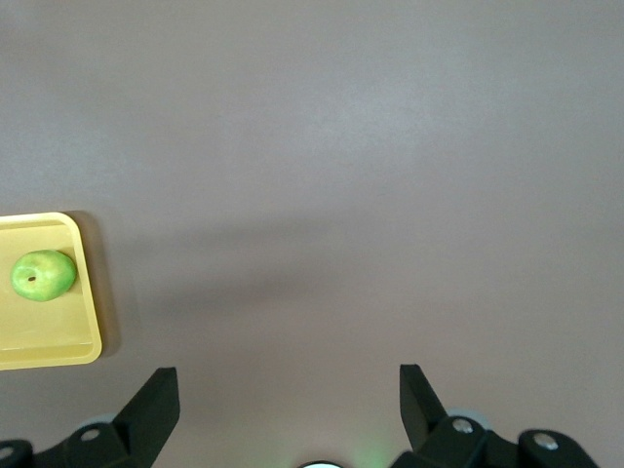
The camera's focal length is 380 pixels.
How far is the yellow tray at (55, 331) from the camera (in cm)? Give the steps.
Physical span ≈ 26.3 cm
Edges: (40, 214), (51, 365)
Span in pixels = sqrt((51 - 40)^2 + (365 - 214)^2) = 151 px
Depth = focal length * physical span / span in pixels = 380 * 26.3 / 151 = 66.2 cm
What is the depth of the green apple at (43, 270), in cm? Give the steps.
Physical span ≈ 7.9 cm
Edges: (43, 250), (43, 300)
Span in pixels = 300 - 250 = 50 px
Depth = focal length * physical span / span in pixels = 380 * 7.9 / 50 = 60.0 cm
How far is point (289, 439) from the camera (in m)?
0.692
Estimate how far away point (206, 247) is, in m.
0.628
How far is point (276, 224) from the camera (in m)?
0.618
